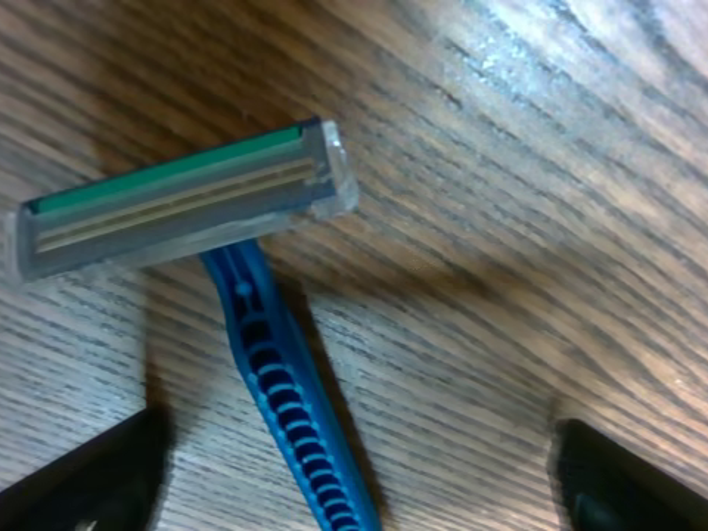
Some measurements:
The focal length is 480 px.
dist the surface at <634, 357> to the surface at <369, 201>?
approx 6.1cm

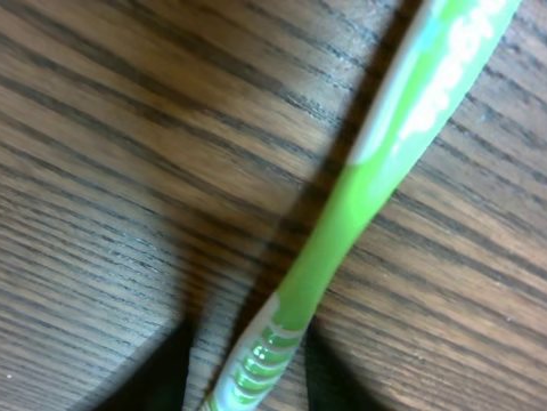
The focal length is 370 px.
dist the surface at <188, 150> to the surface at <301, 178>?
approx 2.4cm

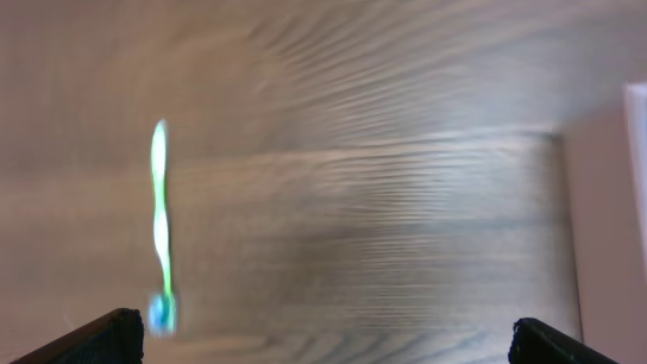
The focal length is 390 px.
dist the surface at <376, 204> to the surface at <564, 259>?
approx 15.1cm

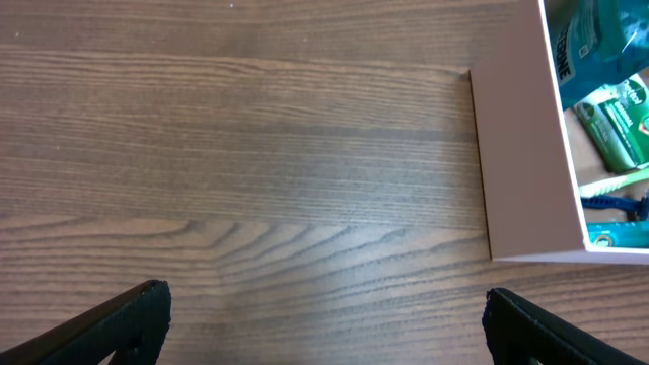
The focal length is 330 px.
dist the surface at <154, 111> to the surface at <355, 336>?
approx 26.2cm

